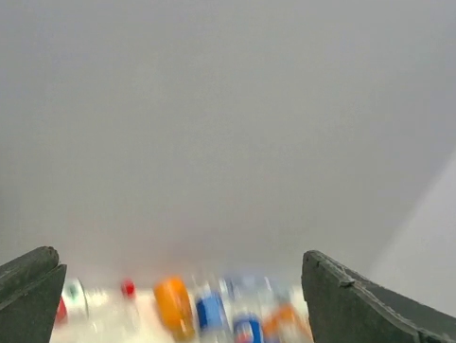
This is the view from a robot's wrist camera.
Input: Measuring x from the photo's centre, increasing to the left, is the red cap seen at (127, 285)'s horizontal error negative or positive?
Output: Positive
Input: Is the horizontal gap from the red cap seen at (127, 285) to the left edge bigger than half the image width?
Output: No
